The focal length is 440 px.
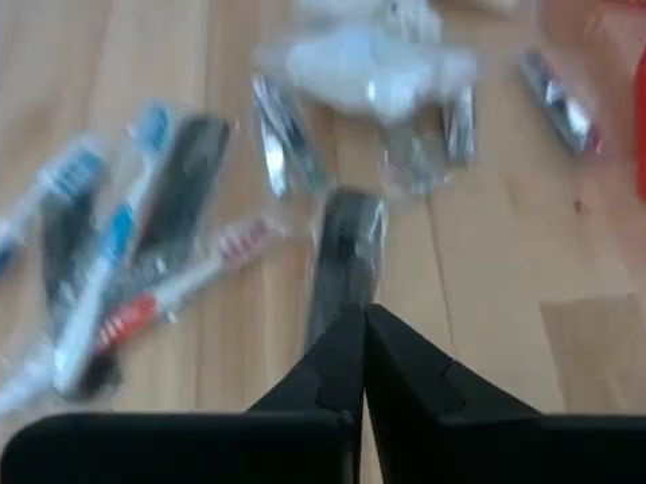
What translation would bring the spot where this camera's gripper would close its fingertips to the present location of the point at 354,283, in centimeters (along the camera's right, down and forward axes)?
(0.4, 0.0, 10.4)

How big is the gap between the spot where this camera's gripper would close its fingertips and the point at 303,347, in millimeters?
102

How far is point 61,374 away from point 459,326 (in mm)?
184

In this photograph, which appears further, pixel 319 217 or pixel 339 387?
pixel 319 217

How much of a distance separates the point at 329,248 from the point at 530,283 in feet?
0.327

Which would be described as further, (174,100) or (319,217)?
(174,100)

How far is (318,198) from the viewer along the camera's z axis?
0.236 metres

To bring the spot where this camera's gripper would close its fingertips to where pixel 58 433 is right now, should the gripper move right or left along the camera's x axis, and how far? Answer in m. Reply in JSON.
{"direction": "left", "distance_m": 0.032}

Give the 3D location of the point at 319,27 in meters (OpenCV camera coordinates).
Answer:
(-0.002, -0.132, 0.269)

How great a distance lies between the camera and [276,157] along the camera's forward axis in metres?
0.248

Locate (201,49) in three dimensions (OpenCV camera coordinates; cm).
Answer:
(-8.1, -12.8, 29.0)

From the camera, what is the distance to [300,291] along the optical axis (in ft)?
0.711

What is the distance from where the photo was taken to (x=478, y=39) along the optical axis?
10.72 inches

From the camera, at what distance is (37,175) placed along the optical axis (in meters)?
0.259

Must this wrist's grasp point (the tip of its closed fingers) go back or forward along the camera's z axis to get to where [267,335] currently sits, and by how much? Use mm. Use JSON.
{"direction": "forward", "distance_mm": 100}

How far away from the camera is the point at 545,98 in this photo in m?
0.241

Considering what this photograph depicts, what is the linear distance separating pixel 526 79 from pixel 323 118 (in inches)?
4.76

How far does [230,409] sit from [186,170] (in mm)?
132

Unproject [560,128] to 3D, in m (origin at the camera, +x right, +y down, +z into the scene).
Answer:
(0.128, -0.061, 0.231)

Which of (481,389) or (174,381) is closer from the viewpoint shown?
(481,389)

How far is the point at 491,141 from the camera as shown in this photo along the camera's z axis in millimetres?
242

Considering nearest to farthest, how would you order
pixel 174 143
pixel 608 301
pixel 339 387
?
pixel 339 387 → pixel 608 301 → pixel 174 143

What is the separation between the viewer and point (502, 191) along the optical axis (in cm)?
22.9

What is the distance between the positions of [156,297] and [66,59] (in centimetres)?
19.6

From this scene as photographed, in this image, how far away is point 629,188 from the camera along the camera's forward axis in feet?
0.735

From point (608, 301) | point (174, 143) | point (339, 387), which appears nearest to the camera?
point (339, 387)

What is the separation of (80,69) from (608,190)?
13.04 inches
